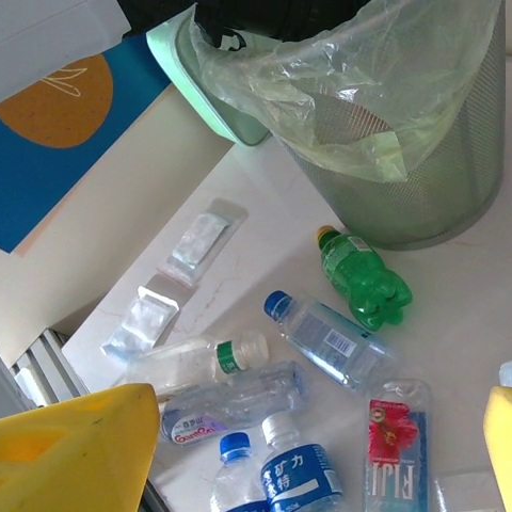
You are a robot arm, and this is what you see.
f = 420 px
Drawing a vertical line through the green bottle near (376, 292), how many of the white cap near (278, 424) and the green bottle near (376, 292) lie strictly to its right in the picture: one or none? None.
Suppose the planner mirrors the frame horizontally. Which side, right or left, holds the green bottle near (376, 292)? Left.
